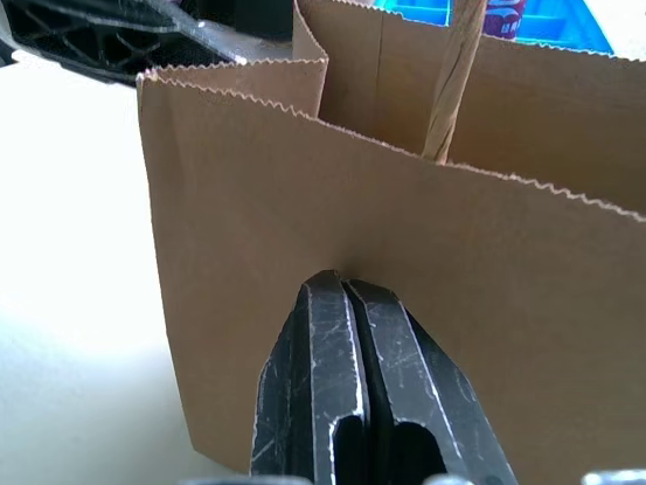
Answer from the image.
camera-to-spot at 193,46 distance (metres) = 0.123
depth reading for the spot at 252,242 (metres) = 0.108
the spot at 505,231 depth (metres) = 0.080
